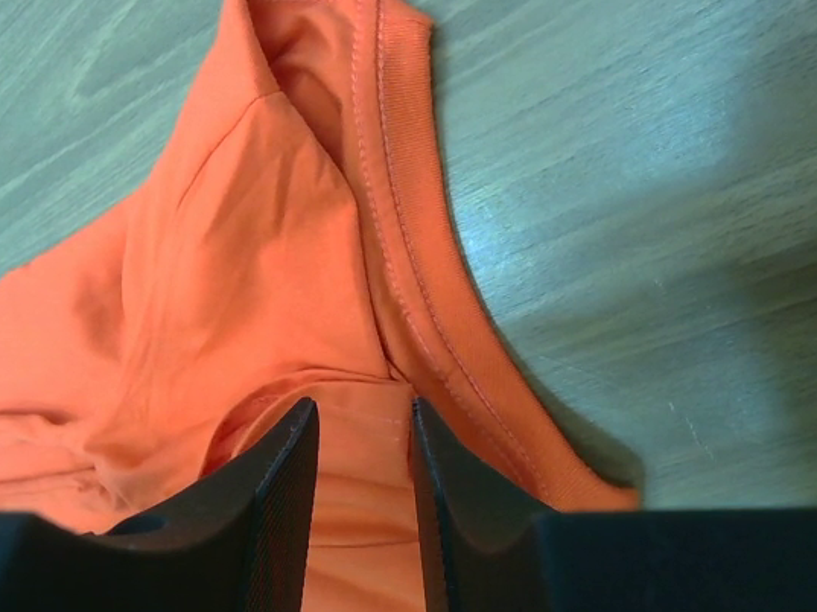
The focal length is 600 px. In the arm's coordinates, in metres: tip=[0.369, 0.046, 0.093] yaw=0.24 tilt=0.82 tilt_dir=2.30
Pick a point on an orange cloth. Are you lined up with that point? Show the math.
Orange cloth: at (282, 264)
Spot straight below the gripper: (461, 354)
Offset right in the picture ≈ -0.063 m
Offset up in the picture ≈ 0.032 m
Picture right, in the arm's axes = (cos(yaw), sin(yaw)) = (cos(0.24), sin(0.24)) = (0.971, 0.238)
Picture up, in the arm's axes = (-sin(yaw), cos(yaw)) = (-0.238, 0.971)
Move = offset right × picture right + offset up × picture up = -0.063 × (0.971, 0.238) + 0.032 × (-0.238, 0.971) = (-0.069, 0.016) m
New position = tip + move = (0.369, 0.046) + (-0.069, 0.016) = (0.300, 0.062) m
Length of the move = √((-0.069)² + 0.016²) = 0.071 m
Lined up (within 0.02 m)? 0.071 ≥ 0.02, so no
